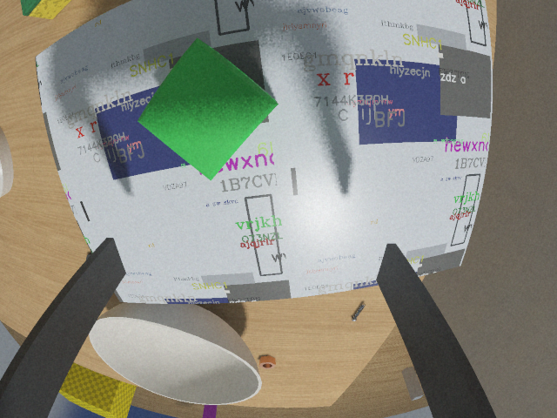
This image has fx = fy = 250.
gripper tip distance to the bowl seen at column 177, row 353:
26.5 centimetres
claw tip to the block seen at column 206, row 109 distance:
5.4 centimetres
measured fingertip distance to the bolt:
20.0 centimetres
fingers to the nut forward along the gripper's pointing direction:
8.9 centimetres
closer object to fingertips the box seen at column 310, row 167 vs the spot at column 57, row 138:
the box seen at column 310, row 167
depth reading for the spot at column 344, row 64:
9.1 centimetres
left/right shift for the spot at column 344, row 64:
right: 4.1 centimetres
